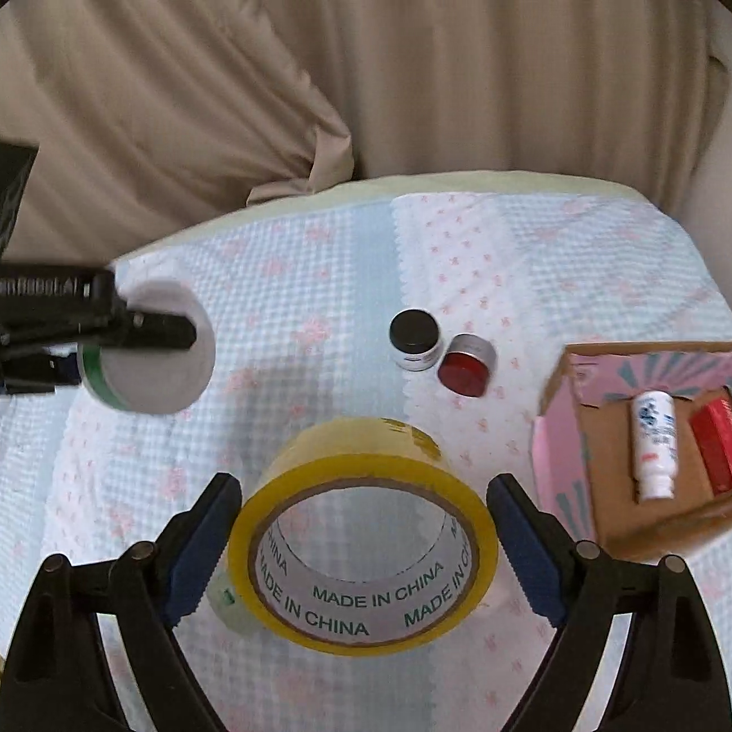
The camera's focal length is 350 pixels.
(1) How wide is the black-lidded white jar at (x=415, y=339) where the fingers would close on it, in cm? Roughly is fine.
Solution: Around 5 cm.
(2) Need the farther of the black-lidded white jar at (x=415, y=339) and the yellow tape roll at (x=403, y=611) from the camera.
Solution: The black-lidded white jar.
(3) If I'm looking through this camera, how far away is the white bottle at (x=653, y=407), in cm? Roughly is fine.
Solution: Around 23 cm.
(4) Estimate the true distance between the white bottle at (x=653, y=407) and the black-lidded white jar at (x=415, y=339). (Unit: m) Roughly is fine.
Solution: Around 0.25 m.
